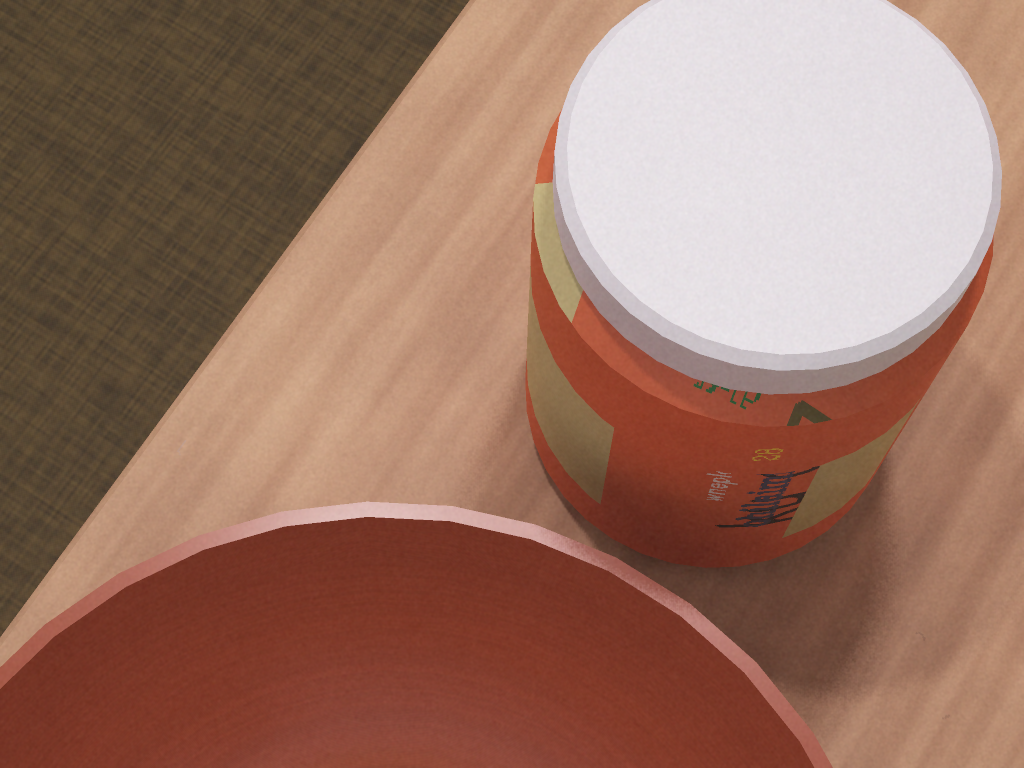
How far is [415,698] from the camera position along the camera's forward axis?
38.0 cm

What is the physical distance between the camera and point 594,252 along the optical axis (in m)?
0.303

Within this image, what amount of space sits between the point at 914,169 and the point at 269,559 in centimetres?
14.1

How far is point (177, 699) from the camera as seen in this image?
368mm

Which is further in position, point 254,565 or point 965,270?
point 254,565

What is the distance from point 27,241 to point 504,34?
2.293ft

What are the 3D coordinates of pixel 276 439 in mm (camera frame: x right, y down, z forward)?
(-53, 12, 416)

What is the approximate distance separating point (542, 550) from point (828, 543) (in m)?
0.085

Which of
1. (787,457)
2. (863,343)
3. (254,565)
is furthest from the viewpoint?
(254,565)

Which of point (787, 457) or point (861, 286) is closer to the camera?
point (861, 286)

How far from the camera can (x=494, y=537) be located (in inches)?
13.89

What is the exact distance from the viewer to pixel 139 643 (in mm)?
358

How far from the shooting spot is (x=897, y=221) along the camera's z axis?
305mm

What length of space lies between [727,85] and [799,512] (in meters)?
0.096

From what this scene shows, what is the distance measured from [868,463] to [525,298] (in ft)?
0.331

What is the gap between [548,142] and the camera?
0.332 meters

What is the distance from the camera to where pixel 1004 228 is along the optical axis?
43.6 cm

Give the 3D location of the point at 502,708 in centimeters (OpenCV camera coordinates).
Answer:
(-0.2, 6.6, 37.8)

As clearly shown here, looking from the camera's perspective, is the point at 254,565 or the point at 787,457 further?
the point at 254,565

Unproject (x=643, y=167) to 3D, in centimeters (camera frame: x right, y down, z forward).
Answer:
(2.2, -3.6, 30.9)

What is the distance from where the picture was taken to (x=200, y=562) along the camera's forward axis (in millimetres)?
352

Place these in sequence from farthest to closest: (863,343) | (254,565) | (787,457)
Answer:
(254,565) > (787,457) > (863,343)

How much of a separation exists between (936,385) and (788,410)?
12.0cm
